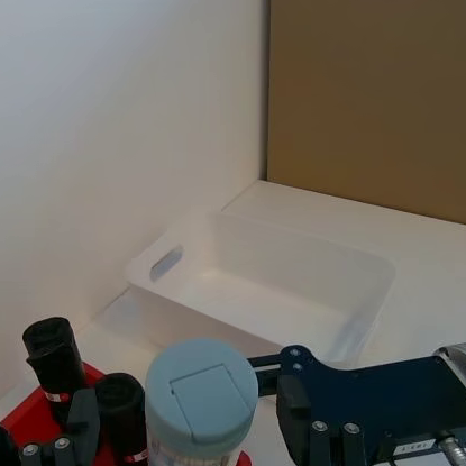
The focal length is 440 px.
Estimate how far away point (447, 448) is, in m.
0.217
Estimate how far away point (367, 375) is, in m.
0.240
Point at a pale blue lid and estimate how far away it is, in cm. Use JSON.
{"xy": [201, 386], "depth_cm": 18.6}
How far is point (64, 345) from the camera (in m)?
0.425
